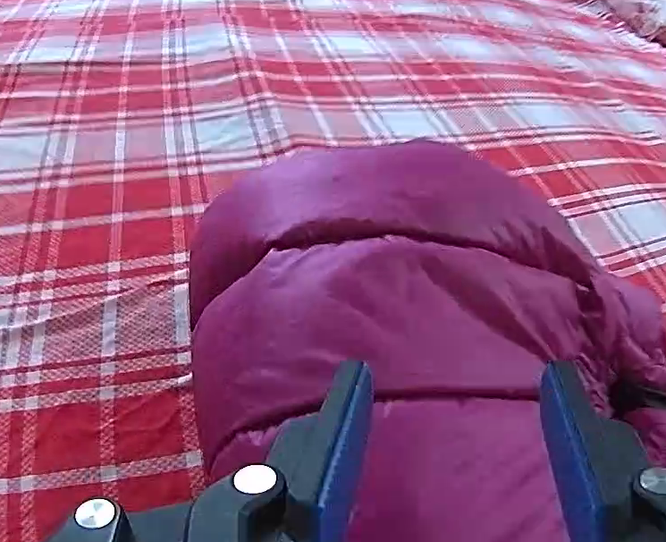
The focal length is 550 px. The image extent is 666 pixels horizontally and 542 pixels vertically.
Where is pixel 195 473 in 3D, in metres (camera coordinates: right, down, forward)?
(-0.060, 0.083, 0.212)

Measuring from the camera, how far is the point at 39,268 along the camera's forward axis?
267 millimetres

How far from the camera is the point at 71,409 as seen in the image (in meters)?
0.220

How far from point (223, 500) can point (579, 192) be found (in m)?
0.376

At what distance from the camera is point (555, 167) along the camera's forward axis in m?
0.407

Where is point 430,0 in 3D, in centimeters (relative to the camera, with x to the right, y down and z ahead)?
(12.8, -39.0, 71.5)

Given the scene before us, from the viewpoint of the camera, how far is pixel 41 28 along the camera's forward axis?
47.5cm

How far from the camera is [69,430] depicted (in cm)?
21.3

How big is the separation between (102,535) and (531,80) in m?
0.593

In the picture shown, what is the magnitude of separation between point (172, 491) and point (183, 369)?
2.41 inches

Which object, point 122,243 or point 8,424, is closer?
point 8,424

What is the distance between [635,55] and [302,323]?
2.818 ft

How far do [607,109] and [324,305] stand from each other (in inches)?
20.04

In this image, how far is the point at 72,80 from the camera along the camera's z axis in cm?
40.5

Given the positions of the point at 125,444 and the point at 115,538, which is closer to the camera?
the point at 115,538

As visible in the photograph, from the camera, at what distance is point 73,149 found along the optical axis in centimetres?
34.2

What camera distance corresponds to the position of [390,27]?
594 mm

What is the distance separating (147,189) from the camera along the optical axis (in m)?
0.321

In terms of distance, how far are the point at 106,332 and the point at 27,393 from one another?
2.02 inches

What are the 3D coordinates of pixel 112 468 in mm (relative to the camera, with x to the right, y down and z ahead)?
(-95, 81, 205)

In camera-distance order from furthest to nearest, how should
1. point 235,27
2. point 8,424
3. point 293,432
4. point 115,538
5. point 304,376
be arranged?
point 235,27, point 8,424, point 304,376, point 293,432, point 115,538

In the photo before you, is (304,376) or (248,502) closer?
(248,502)

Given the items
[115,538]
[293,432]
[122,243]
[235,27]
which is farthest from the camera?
[235,27]
